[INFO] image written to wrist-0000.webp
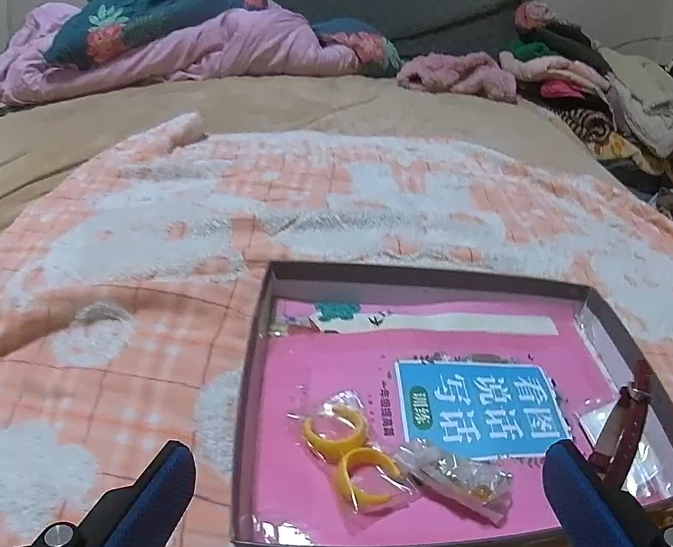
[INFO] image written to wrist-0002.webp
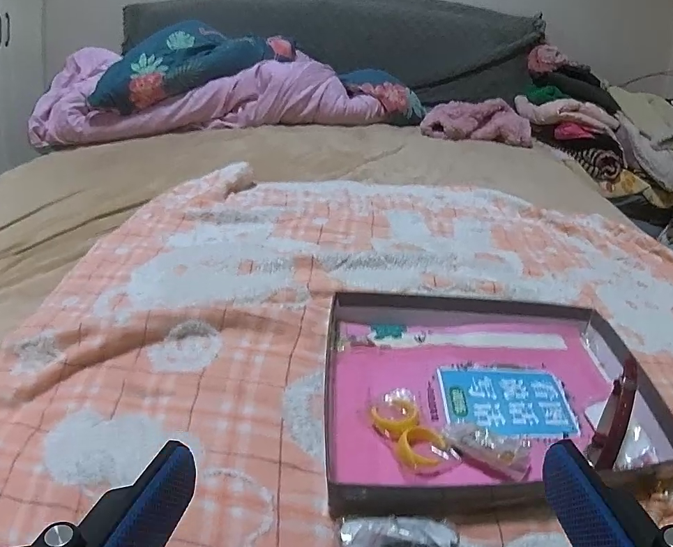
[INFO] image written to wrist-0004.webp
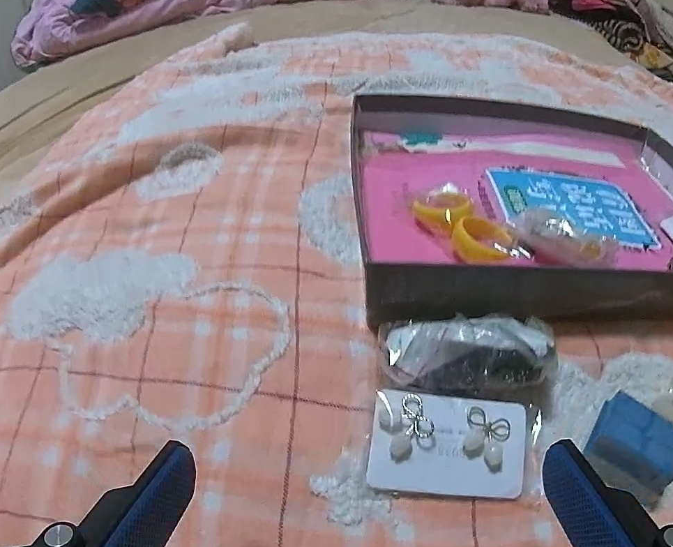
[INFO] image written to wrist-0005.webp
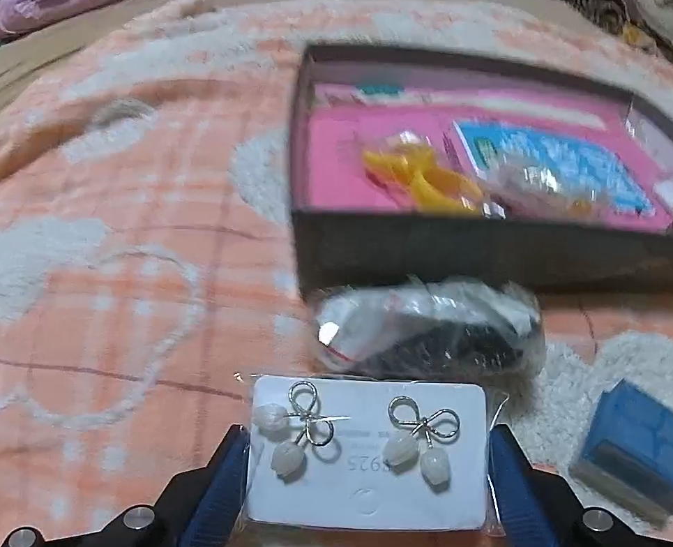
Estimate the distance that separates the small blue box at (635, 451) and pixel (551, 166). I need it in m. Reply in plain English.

About 0.187 m.

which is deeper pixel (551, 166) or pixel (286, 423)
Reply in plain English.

Pixel (551, 166) is farther.

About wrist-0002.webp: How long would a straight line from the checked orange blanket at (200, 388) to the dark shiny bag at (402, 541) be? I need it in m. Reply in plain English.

My estimate is 0.218 m.

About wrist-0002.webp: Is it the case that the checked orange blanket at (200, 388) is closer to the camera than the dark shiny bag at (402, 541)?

nope

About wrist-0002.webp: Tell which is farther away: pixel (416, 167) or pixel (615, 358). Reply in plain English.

Pixel (416, 167) sits farther back.

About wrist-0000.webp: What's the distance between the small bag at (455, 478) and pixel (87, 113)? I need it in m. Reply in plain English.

~1.209 m

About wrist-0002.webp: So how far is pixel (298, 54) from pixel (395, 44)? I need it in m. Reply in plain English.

Roughly 0.471 m.

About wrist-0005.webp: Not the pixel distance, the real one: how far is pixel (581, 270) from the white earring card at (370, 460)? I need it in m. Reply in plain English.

I get 0.119 m.

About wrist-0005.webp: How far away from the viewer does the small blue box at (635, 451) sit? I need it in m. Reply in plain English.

0.100 m, roughly.

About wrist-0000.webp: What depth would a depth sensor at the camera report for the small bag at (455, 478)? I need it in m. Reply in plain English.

About 0.207 m from the camera.

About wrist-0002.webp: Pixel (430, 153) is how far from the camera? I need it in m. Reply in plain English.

Pixel (430, 153) sits about 1.198 m away.

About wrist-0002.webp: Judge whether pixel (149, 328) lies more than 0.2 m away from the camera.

yep

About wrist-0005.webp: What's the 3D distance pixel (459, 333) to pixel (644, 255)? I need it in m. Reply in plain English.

The distance is about 0.100 m.

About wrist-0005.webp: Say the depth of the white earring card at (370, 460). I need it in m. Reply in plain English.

I'd estimate 0.101 m.

